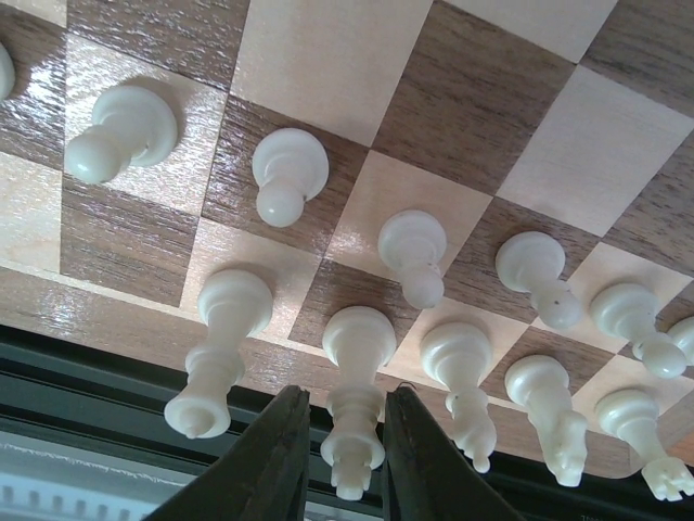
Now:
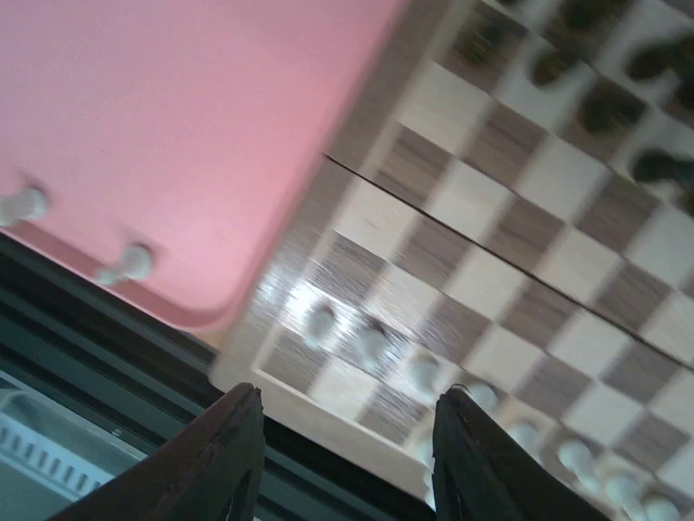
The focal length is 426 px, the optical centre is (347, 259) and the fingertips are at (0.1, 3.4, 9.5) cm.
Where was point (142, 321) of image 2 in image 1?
out of view
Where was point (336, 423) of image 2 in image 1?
[19, 282]
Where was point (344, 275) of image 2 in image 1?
out of view
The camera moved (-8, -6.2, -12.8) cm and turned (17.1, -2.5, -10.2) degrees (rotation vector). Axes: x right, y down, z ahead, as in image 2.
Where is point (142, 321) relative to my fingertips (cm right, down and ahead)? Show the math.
In image 1: out of view, so can't triangulate
Depth by eye ≈ 28.6 cm
Right of the camera = (x - centre x) × depth / focal length = (142 - 347) × 28.6 / 426 = -13.8 cm
Down from the camera = (y - centre y) × depth / focal length = (321 - 259) × 28.6 / 426 = 4.2 cm
From the fingertips = (right, down, depth) - fingertips = (-13.8, 4.2, 28.6) - (0.1, 3.4, 9.5) = (-13.9, 0.8, 19.1) cm
Between the fingers? no
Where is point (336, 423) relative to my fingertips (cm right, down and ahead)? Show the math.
In image 1: (19, 282)
Lens distortion: small
With the camera's turn undone = (19, 282) rotated by (-17.1, 2.5, 10.2) degrees = (25, 352)
Disparity in x = 25 - 336 = -311 px
Pixels from centre = 25 - 347 = -322 px
Depth = (focal length × move right - pixels from centre × move ahead) / disparity = (426 × (-8) - (-322) × (-12.8)) / (-311) = (-3408 - 4121.6) / (-311) = -7529.6 / (-311) = 24.2 cm
Right of the camera = (x - centre x) × depth / focal length = (336 - 347) × 24.2 / 426 = -0.6 cm
Down from the camera = (y - centre y) × depth / focal length = (423 - 259) × 24.2 / 426 = 9.3 cm
From the fingertips = (right, down, depth) - fingertips = (-0.6, 9.3, 24.2) - (0.1, 3.4, 9.5) = (-0.7, 5.9, 14.7) cm
Between the fingers? no
